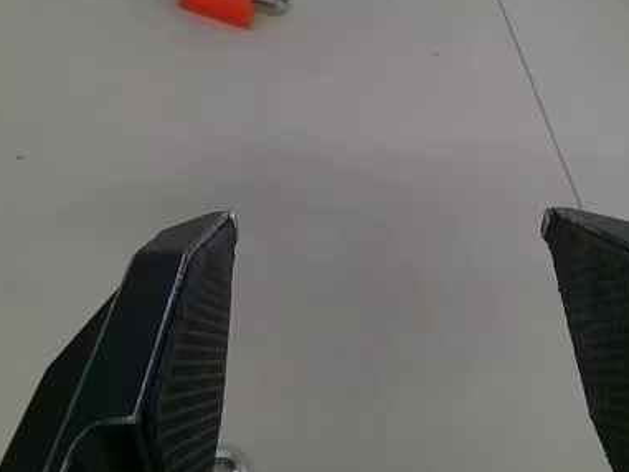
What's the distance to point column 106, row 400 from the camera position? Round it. 0.06 metres.
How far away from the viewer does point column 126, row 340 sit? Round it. 0.07 metres.
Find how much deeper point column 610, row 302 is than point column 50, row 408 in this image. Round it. 0.02 metres.
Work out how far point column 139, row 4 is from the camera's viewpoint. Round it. 0.24 metres.
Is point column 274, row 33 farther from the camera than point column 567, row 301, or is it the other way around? Point column 274, row 33.
